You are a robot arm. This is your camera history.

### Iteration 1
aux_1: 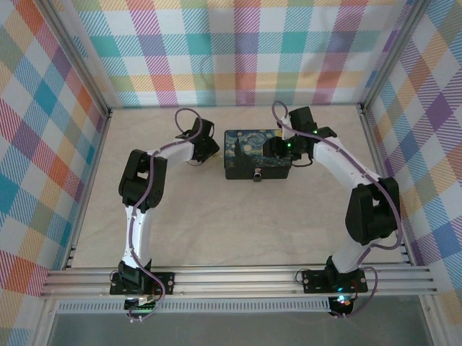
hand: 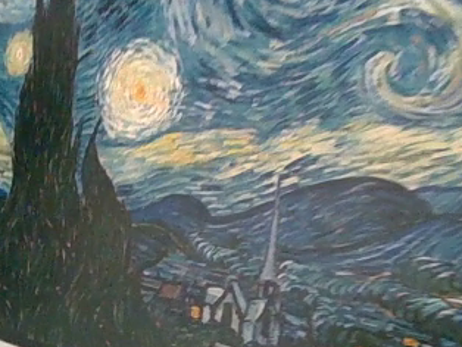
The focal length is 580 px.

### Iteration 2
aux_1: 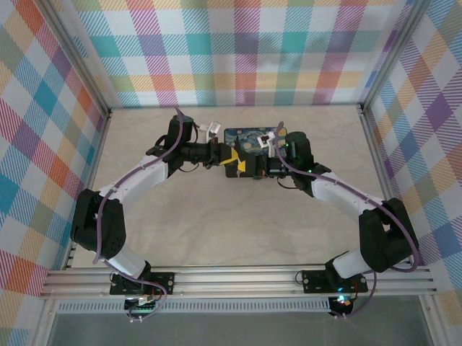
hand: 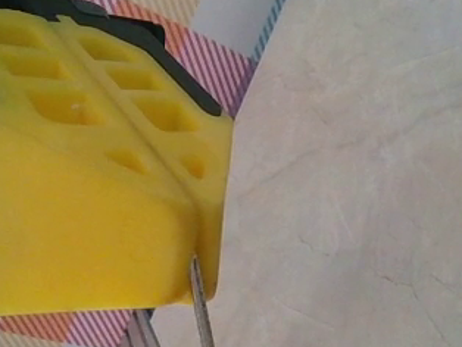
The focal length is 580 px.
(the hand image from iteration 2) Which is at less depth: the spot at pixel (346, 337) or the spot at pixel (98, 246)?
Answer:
The spot at pixel (98, 246)
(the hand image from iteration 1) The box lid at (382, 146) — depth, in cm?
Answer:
15 cm
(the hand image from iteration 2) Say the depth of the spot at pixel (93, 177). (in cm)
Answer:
8 cm
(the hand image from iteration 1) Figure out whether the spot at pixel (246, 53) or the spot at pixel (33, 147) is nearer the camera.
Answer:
The spot at pixel (246, 53)
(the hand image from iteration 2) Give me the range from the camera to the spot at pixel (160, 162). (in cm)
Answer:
9 cm
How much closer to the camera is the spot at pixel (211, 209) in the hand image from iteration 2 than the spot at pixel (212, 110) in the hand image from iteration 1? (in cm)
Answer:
9 cm
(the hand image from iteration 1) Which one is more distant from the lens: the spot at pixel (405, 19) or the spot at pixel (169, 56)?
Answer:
The spot at pixel (169, 56)
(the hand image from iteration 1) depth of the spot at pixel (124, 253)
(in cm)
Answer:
18 cm
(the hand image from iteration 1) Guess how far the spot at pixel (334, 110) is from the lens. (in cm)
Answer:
15 cm
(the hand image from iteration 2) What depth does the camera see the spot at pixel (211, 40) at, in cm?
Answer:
71 cm
